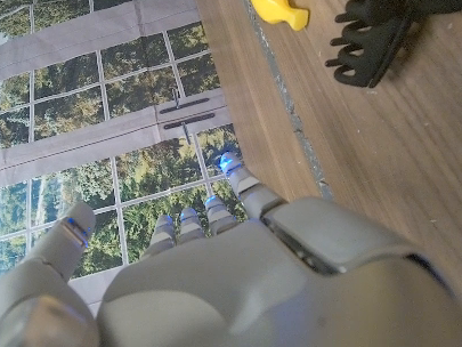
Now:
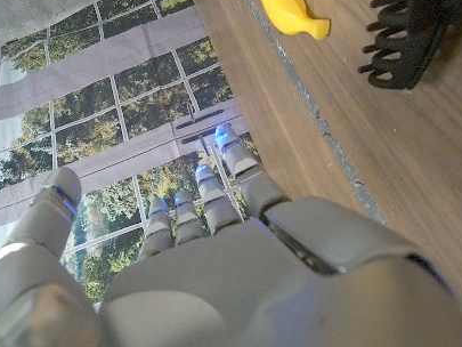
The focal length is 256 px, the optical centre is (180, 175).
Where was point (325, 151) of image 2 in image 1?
[297, 148]
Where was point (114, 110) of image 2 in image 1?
[98, 87]
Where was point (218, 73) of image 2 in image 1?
[207, 60]
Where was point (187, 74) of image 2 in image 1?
[176, 58]
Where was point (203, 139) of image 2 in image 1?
[186, 127]
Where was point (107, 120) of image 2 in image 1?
[90, 97]
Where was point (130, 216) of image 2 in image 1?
[105, 197]
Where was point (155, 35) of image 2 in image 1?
[147, 14]
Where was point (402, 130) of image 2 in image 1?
[364, 132]
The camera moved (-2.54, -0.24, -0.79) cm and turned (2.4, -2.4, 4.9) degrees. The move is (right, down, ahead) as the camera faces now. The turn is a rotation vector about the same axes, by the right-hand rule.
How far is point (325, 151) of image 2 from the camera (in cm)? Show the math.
Same point in image 1: (297, 148)
Lens distortion: small
Corrected for the turn = (297, 148) rotated by (-2.4, 2.4, -4.9) degrees = (307, 148)
Parallax in x = 307 - 325 = -18 px
Pixels from centre = 307 - 180 = 127 px
Depth = (focal length * move right - pixels from centre * move ahead) / parallax = (256 * (-2.54) - 127 * (-0.79)) / (-18) = (-650.24 - (-100.33)) / (-18) = -549.91 / (-18) = 30.6 cm
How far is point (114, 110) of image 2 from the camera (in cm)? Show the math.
Same point in image 1: (98, 87)
Lens distortion: small, but non-square pixels can throw off triangulation
Depth ~ 70.6 cm
